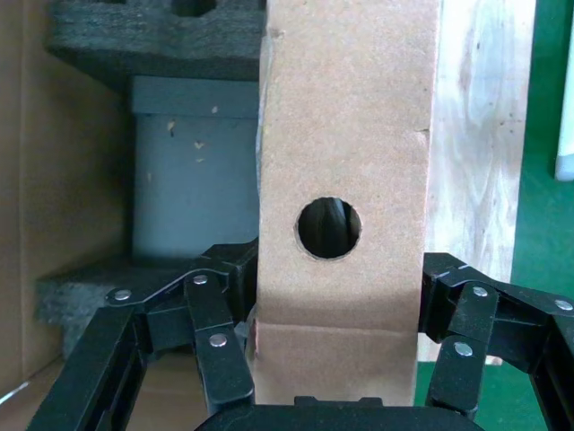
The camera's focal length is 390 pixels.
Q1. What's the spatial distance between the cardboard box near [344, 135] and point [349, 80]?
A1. Somewhere around 1.6 cm.

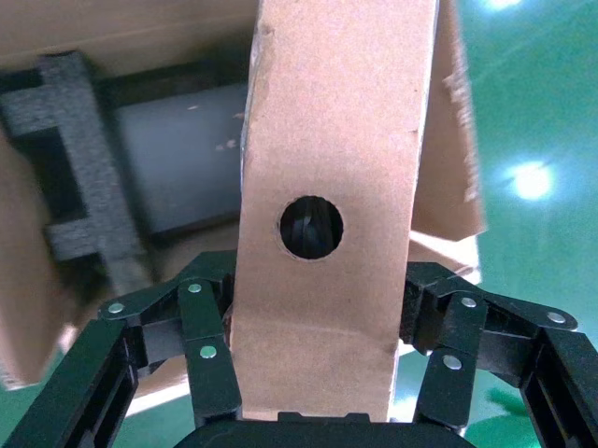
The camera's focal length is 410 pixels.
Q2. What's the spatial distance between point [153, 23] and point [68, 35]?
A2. Somewhere around 7.6 cm.

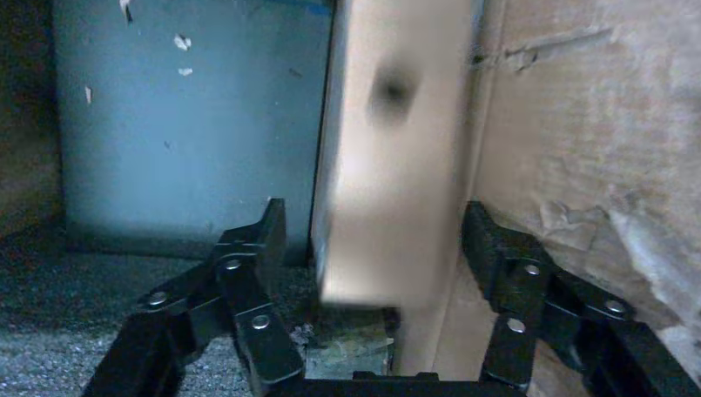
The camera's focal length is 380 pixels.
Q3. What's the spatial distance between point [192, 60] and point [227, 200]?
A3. Somewhere around 10.1 cm.

